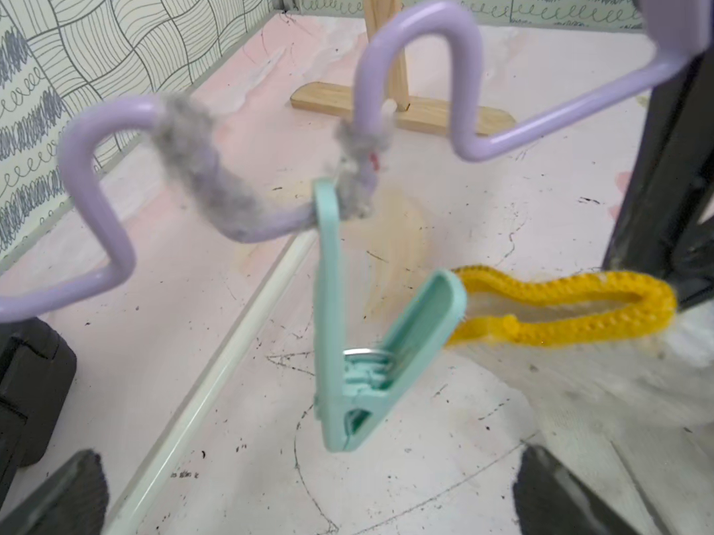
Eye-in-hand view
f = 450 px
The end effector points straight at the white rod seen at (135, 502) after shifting 89 millimeters to the left and 133 millimeters down.
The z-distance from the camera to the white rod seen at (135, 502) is 227 millimeters.
